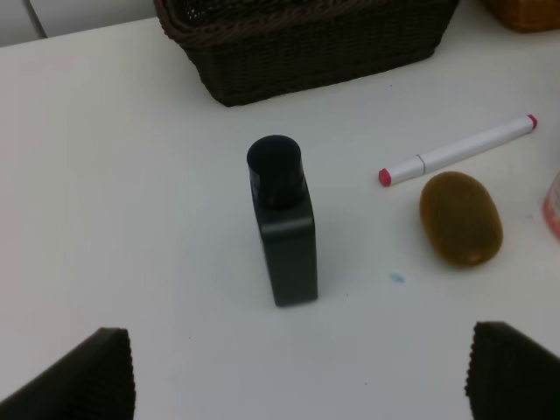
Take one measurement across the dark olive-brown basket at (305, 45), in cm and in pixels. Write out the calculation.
True span ~ 25.2 cm
Opposite edges: (185, 53), (433, 53)
Span in pixels = 433 - 185 = 248 px
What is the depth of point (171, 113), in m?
0.539
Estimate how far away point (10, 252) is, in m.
0.452
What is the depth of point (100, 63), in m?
0.591
